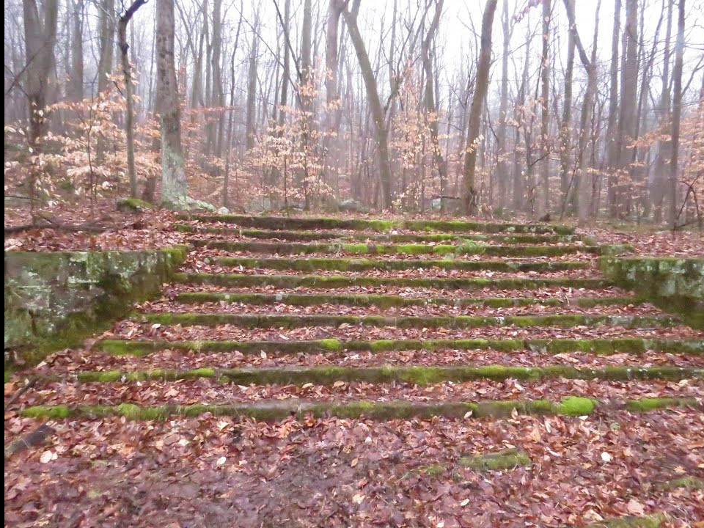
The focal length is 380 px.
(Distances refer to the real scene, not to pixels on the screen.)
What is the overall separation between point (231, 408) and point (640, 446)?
3.74 meters

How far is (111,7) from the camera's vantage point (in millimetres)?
12434

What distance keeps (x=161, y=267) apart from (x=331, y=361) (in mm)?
3075

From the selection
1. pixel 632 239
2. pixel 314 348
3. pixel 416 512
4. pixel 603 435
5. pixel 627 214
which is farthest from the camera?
pixel 627 214

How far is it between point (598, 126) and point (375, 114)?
8.29m

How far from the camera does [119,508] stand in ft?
8.83

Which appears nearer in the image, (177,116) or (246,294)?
(246,294)

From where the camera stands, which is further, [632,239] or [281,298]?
[632,239]

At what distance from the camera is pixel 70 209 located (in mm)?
8032

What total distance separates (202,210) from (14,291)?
16.3 feet

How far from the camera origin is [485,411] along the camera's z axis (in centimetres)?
376

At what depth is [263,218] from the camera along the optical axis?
828cm

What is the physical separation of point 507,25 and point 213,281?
20.7 m

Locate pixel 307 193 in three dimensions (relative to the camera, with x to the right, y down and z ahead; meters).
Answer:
(-1.45, -2.29, 12.53)

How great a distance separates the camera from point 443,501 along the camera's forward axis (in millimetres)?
2807

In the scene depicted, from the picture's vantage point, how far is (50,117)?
1233 cm

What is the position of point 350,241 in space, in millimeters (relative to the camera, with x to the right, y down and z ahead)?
(-24, -460, 7868)

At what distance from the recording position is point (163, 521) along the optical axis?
262 centimetres

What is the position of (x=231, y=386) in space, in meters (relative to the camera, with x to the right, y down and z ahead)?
(-1.27, 1.30, 4.05)

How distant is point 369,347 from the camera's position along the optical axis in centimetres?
482

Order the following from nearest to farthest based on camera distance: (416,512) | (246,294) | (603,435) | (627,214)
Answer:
1. (416,512)
2. (603,435)
3. (246,294)
4. (627,214)

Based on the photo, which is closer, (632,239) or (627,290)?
(627,290)

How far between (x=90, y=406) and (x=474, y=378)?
3.88 m
